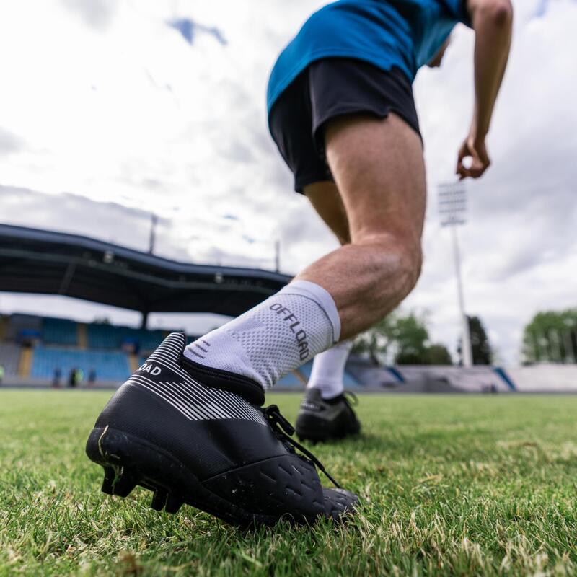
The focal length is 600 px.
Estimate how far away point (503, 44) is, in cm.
90.2
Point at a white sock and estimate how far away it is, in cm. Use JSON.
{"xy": [272, 335], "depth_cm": 64.4}
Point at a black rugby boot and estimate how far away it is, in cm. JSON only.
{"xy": [207, 445], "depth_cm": 57.6}
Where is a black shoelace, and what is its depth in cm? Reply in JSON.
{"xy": [287, 438], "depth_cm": 64.9}
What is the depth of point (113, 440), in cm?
54.9
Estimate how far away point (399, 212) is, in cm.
79.3
